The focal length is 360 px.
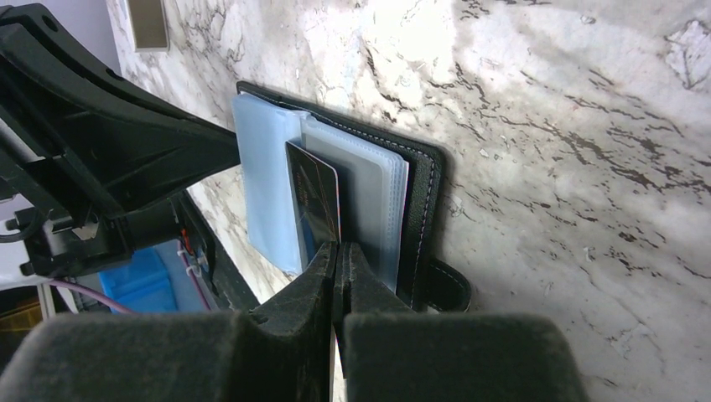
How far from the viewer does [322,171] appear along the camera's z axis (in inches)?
6.01

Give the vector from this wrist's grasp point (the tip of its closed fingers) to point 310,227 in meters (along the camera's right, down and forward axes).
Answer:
(-0.016, -0.007, 0.027)

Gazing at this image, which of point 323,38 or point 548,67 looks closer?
point 548,67

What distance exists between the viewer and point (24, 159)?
164 mm

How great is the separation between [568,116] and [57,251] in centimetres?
44.5

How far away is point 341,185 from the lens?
5.96 inches

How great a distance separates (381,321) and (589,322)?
0.09 meters

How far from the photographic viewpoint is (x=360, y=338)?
0.108 ft

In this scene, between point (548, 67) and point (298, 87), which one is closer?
point (548, 67)

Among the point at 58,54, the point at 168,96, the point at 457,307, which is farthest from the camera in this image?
the point at 168,96

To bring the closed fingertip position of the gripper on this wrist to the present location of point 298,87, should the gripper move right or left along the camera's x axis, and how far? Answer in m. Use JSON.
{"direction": "left", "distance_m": 0.022}

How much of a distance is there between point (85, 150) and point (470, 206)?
0.610 feet

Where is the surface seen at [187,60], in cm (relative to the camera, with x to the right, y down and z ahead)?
(-13.8, -11.5, 29.0)

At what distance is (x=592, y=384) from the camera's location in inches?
3.93

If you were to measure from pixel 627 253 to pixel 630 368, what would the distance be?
0.03m

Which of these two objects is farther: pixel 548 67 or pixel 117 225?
pixel 117 225

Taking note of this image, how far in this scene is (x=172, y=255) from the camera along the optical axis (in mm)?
663

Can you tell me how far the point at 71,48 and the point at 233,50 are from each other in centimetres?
7.9

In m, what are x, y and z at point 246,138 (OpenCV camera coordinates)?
(-0.063, -0.037, 0.204)

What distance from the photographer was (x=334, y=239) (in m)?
0.16

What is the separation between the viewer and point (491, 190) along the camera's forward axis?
108 mm

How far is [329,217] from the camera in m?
0.16

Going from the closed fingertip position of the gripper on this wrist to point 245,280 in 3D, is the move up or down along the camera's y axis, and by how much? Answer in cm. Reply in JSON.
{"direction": "down", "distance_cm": 5.5}

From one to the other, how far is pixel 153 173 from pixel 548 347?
0.738 feet

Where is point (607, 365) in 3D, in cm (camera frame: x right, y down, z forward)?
(6.6, 4.3, 9.5)

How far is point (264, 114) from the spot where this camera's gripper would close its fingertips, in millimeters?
81

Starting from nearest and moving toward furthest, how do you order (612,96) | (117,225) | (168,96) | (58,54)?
(612,96)
(58,54)
(168,96)
(117,225)
